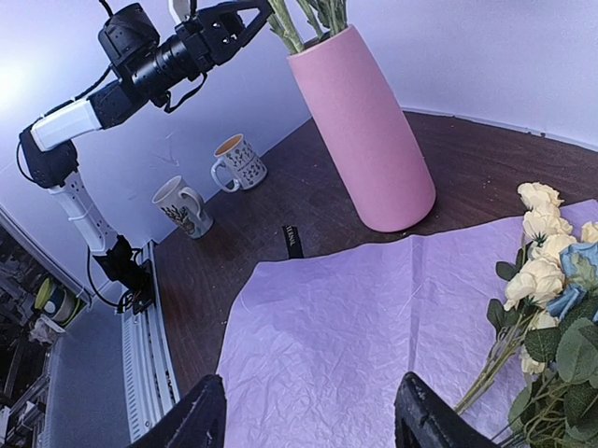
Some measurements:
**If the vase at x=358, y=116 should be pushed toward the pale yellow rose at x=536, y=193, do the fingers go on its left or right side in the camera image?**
left

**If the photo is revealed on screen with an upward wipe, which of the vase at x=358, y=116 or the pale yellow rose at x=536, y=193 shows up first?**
the pale yellow rose

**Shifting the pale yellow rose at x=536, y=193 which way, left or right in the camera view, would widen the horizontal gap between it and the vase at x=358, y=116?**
right

